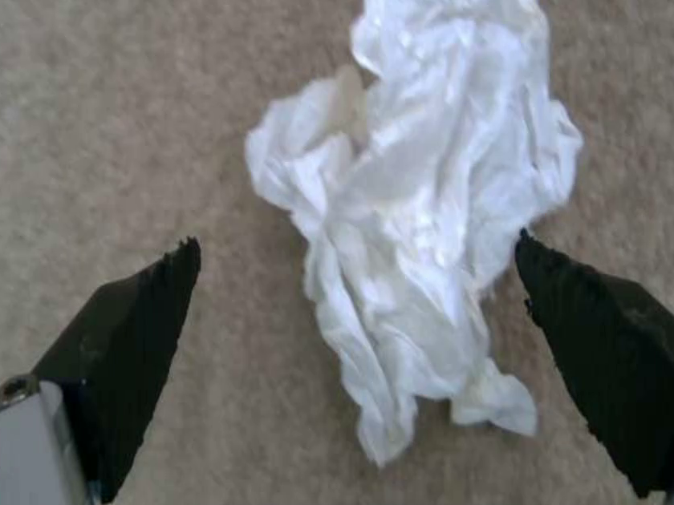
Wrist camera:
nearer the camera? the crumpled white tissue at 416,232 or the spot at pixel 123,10 crumpled white tissue at 416,232
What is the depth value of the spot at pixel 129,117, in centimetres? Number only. 13
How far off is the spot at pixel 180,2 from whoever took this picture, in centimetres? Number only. 14
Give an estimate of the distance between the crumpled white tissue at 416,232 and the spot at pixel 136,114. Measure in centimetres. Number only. 10
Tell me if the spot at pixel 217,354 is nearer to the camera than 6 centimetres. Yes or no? No
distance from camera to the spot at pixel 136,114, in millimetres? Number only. 133
